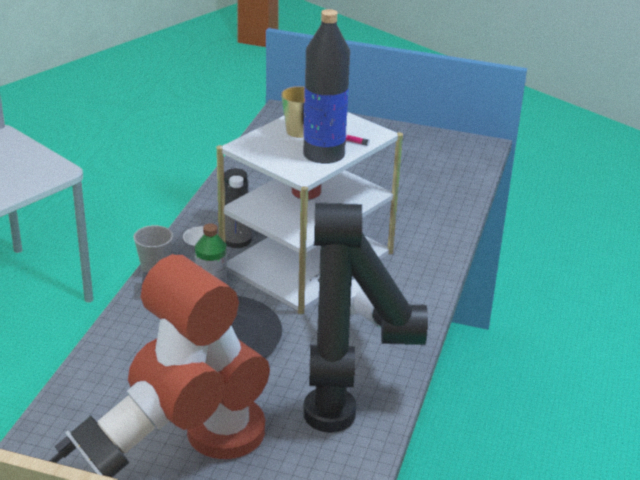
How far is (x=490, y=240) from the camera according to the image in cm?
323.9

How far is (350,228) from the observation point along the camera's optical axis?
189.7 centimetres

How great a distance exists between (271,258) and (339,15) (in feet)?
10.266

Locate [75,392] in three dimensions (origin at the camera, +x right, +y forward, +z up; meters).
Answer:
(-0.470, 2.148, -0.293)

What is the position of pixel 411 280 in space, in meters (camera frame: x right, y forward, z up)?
(0.204, 2.489, -0.090)

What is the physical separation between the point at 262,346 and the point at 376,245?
17.70 inches

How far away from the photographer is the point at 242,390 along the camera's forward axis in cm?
194.5

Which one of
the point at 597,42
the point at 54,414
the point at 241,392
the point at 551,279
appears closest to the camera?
the point at 241,392

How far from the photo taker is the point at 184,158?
4.226 m

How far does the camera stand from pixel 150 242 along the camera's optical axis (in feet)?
8.182

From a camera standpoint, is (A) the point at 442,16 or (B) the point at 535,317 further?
(A) the point at 442,16

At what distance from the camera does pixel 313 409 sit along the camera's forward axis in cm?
207.7

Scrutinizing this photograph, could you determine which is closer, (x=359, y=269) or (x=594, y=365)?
(x=359, y=269)

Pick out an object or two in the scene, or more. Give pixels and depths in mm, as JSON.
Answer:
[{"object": "cup", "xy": [152, 245], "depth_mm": 2499}]

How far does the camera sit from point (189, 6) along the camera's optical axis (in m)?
5.298

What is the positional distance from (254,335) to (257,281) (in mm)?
179

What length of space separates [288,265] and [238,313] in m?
0.199

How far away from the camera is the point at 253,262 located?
98.71 inches
